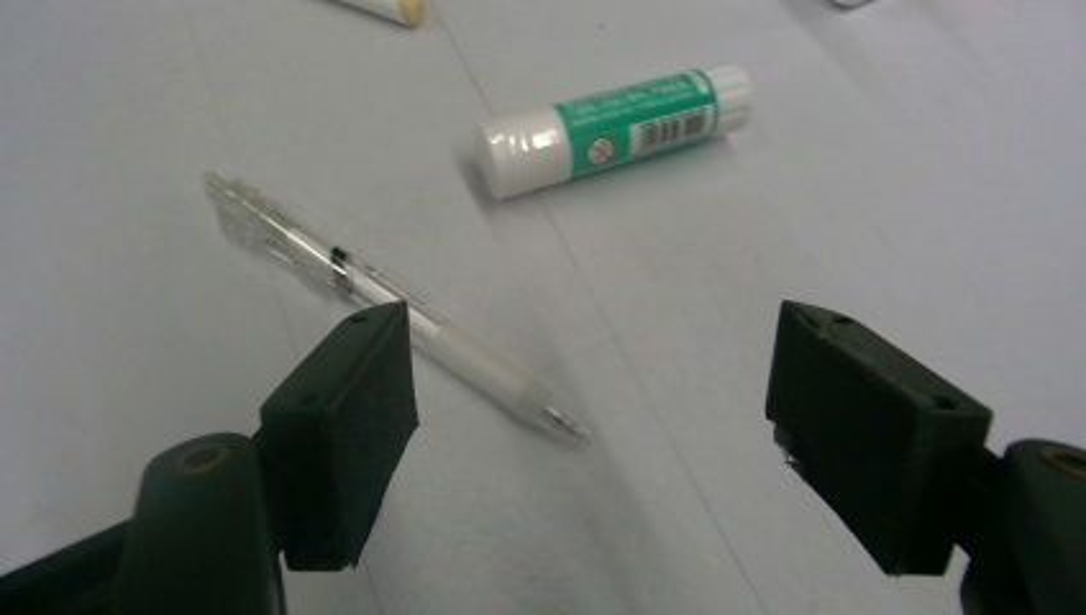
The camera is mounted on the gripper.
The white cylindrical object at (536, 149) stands 1.0 inches high.
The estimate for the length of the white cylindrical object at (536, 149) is 3.9 inches.
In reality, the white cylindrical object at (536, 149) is 0.9 inches wide.
